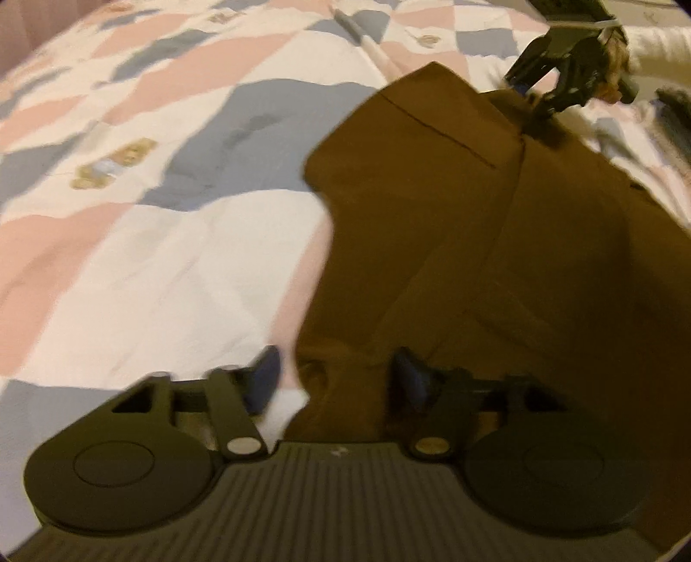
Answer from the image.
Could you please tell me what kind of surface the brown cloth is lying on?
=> A patterned bedsheet or quilt
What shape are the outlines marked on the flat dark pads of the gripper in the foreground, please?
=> Round or oval
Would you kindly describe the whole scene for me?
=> A piece of brown fabric, which looks like a garment, is spread over a white cloth patterned with pink and grey-blue patches and small bear pictures. A dark gripper is in the foreground, and another dark mechanical gripper is at the upper right, by the far edge of the brown fabric.
Is the quilt at (172, 259) in excess of 0.093m from the lens?
=> yes
